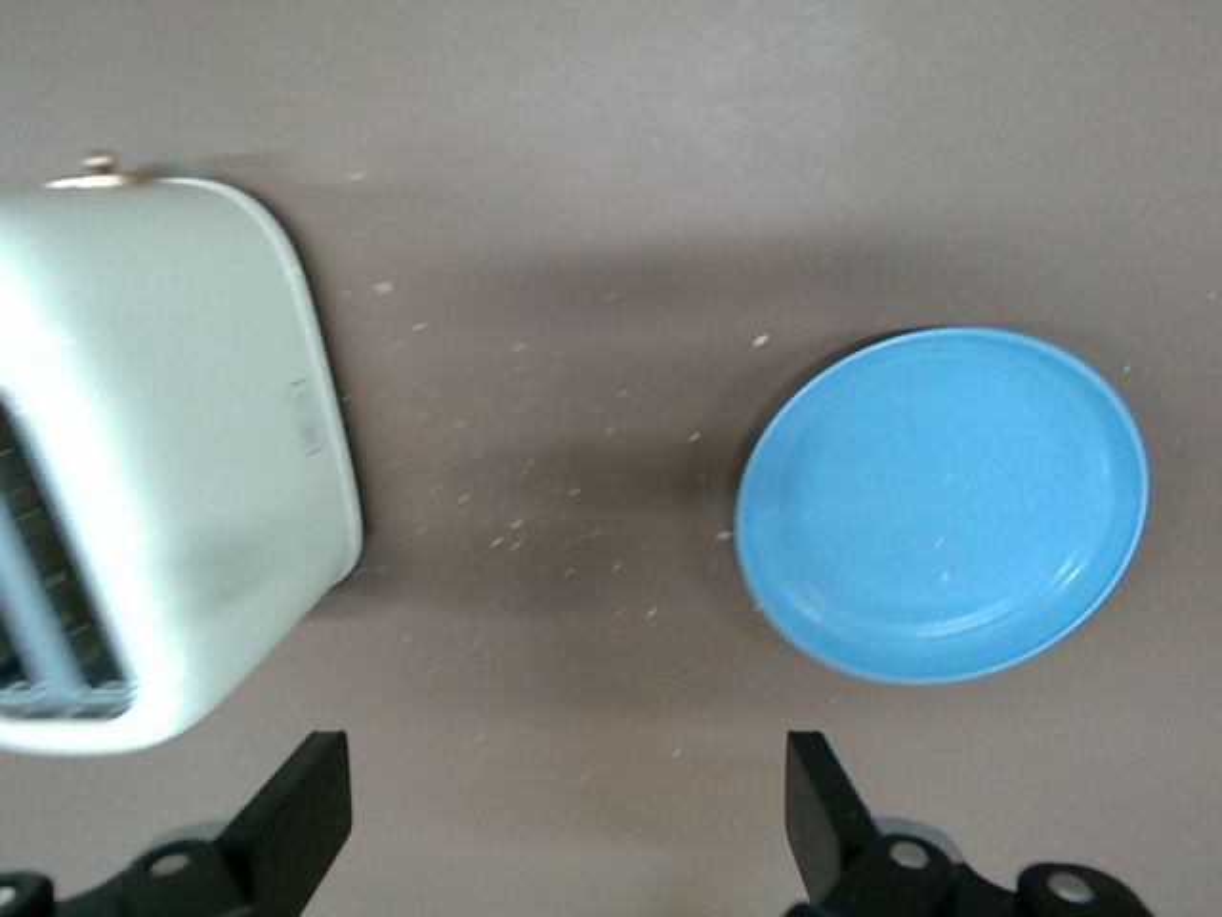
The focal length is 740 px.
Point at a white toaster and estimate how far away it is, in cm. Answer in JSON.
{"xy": [180, 514], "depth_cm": 28.3}
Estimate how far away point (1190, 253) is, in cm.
33.6
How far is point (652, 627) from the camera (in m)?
0.447
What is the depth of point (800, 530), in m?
0.403
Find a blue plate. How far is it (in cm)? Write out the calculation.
Location: (944, 495)
Opposite edges: (737, 506), (1144, 506)
Apparent size = 1144 - 737 = 407 px
True size ≈ 19.8 cm
Depth = focal length * true size / apparent size = 740 * 19.8 / 407 = 36.0 cm
